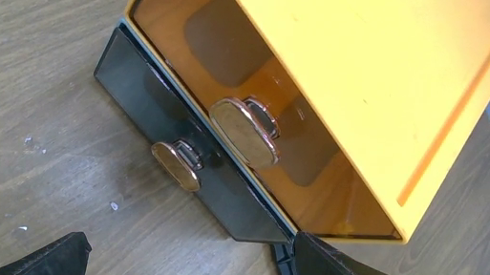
Right or left: which way to slide the gripper toward the drawer at (126, 72)? Tell me briefly.

Left, no doubt.

What's the forward offset of the drawer at (126, 72) from the fingertips along the tool axis in inches? Tell me briefly.

4.7 inches.

